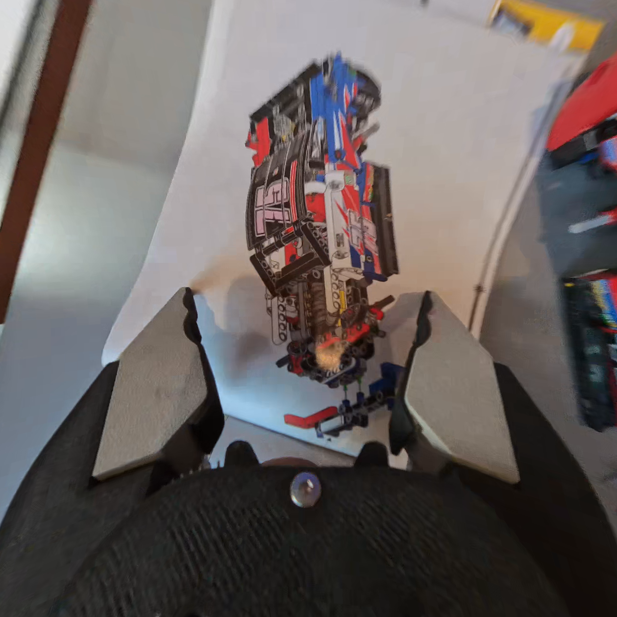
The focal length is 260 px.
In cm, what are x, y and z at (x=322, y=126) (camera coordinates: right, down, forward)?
(0.8, -10.2, 14.5)

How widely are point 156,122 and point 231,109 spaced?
0.046 meters

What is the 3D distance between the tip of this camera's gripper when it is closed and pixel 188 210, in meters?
0.083

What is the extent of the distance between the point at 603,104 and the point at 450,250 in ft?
0.265

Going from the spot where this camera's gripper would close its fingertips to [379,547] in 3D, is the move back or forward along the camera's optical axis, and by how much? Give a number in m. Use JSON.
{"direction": "back", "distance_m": 0.109}

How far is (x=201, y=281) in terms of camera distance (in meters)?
0.144

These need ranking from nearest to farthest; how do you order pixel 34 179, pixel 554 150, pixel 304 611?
pixel 304 611 < pixel 554 150 < pixel 34 179

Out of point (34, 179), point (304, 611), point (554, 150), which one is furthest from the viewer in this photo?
point (34, 179)

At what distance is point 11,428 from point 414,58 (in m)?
0.358

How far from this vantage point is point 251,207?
5.83 inches

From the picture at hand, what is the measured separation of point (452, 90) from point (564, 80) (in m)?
0.057

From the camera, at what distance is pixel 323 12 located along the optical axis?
0.449ft

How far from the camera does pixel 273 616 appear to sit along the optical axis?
3.7cm

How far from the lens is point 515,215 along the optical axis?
0.488 ft

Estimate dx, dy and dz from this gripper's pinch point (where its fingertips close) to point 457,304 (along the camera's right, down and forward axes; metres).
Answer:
(0.090, 0.013, 0.004)

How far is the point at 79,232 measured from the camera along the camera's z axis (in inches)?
6.51

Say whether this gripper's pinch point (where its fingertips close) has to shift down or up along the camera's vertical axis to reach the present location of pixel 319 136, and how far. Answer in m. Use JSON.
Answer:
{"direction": "up", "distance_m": 0.081}

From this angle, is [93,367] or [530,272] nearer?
[530,272]

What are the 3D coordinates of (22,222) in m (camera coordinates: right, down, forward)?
(-0.184, -0.056, 0.167)

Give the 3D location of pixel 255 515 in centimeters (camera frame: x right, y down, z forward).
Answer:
(-0.9, 3.7, 4.6)

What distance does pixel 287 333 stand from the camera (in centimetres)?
14.5

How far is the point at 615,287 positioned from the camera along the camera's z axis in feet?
0.416

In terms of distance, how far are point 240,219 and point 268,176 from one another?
0.097 feet

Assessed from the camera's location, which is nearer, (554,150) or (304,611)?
(304,611)

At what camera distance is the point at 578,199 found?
0.145m

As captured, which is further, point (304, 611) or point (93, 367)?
point (93, 367)

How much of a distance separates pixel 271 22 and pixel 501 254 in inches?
7.14
